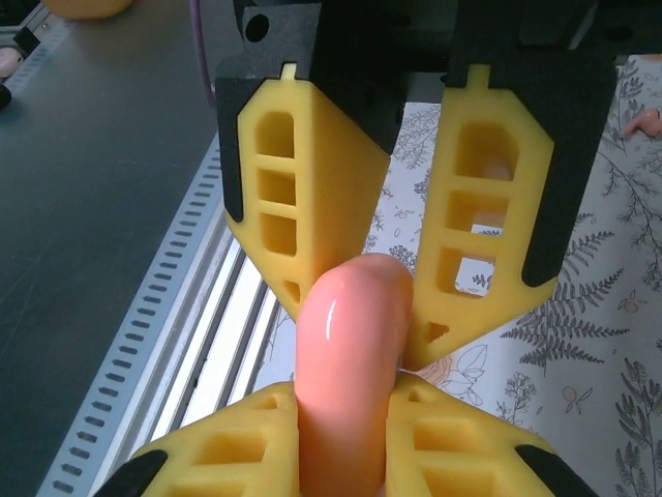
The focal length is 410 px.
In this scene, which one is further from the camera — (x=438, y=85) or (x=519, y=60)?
(x=438, y=85)

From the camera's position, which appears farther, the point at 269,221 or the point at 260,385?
the point at 260,385

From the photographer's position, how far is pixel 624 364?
0.815 feet

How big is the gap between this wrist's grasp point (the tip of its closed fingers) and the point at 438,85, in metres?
0.09

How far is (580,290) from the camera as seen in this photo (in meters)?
0.28

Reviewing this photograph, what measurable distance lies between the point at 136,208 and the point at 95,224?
0.145ft

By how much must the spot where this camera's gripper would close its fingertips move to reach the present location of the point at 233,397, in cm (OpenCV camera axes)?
(-7.3, 7.1, 19.5)

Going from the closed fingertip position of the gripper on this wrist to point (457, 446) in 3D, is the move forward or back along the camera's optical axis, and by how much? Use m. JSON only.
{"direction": "back", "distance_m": 0.021}

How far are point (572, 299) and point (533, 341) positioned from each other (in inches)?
1.62

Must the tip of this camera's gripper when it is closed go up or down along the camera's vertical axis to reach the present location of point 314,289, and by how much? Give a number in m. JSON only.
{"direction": "up", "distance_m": 0.027}

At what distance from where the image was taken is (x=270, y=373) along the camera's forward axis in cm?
29.1

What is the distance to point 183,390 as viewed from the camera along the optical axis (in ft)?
0.98

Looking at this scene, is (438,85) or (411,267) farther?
(411,267)

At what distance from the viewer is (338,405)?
0.07 meters

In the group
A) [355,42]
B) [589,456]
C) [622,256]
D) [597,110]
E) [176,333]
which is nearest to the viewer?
[597,110]

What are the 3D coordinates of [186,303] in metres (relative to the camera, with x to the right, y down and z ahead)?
(-0.122, 0.046, 0.333)

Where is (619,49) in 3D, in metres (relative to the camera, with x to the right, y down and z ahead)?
(0.048, -0.034, 0.067)

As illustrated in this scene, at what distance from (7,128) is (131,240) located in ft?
0.98

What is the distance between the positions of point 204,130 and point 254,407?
408mm

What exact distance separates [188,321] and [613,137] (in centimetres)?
37.8

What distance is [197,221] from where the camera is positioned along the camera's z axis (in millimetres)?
375

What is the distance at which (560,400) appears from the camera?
246 millimetres

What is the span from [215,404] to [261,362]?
43 millimetres

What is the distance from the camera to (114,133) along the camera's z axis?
1.521 ft

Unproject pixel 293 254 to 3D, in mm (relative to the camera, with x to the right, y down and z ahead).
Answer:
(-10, 1, 100)

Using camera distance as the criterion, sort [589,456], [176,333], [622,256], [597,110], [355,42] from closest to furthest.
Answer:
[597,110], [355,42], [589,456], [622,256], [176,333]

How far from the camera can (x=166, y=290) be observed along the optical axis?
13.55 inches
